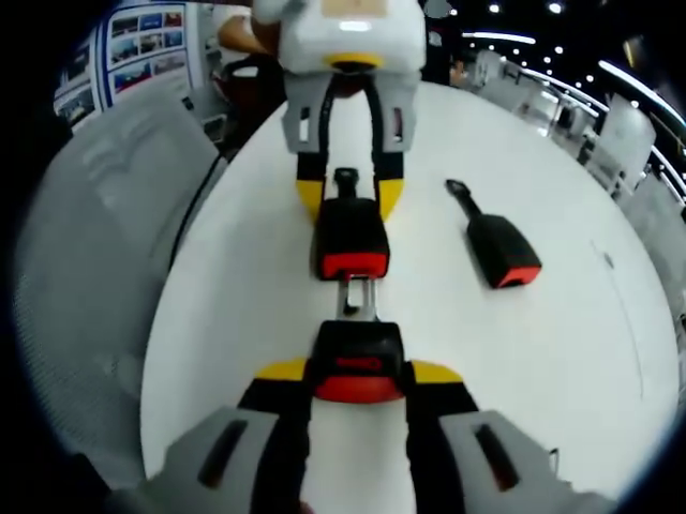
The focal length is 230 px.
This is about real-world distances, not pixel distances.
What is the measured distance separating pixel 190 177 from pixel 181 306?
184 mm

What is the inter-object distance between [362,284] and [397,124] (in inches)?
4.64

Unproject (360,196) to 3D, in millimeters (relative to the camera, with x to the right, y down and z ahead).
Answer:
(11, -68, 225)

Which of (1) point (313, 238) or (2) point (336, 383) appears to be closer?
(2) point (336, 383)

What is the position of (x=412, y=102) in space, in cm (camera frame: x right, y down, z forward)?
(4.3, -11.1, 12.4)

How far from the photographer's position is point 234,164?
0.282 meters

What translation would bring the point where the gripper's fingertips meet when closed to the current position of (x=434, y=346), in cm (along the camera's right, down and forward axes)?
(5.1, -0.7, 0.9)

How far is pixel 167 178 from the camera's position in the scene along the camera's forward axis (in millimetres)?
189

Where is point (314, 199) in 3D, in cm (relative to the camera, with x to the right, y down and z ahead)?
(-2.8, -4.9, 17.1)

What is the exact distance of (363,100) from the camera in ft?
1.739

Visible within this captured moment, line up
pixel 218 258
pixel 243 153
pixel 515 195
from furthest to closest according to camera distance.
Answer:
pixel 243 153, pixel 515 195, pixel 218 258

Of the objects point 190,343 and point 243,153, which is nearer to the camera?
point 190,343

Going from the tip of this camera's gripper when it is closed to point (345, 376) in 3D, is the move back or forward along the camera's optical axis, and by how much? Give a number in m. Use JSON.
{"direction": "back", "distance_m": 0.021}

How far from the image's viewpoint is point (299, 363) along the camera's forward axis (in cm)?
9.9

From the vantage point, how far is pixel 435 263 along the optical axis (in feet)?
0.574

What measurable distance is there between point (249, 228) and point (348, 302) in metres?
0.121

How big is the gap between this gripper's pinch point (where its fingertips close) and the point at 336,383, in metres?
0.025

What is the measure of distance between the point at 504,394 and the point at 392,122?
20.4 cm

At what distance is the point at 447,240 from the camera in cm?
19.1

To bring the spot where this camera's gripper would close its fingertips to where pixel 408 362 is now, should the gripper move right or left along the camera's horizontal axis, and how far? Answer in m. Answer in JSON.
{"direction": "right", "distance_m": 0.027}

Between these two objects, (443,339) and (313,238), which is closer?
(443,339)

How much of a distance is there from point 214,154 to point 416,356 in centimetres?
35.7

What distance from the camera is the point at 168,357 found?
119mm

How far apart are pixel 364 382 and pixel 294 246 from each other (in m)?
0.122

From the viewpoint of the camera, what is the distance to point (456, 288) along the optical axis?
0.527ft

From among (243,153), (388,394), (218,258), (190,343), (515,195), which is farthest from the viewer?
(243,153)

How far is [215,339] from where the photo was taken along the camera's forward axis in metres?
0.132
